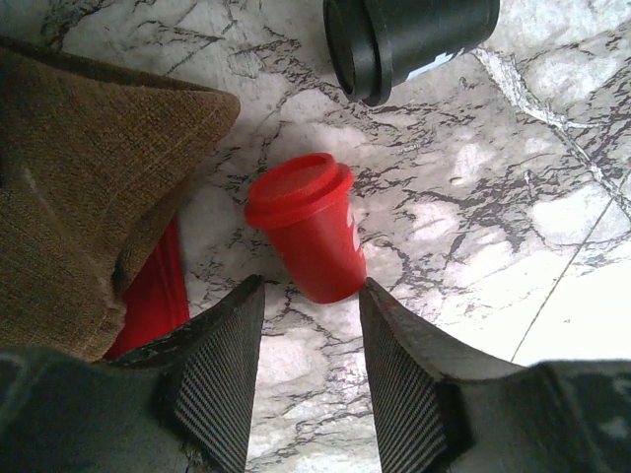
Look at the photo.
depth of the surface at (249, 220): 0.118 metres.
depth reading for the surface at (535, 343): 0.156 metres.
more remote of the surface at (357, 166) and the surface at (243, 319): The surface at (357, 166).
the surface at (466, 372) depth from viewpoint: 0.062 metres.
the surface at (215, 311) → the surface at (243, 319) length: 0.009 metres.
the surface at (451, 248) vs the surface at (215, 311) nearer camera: The surface at (215, 311).
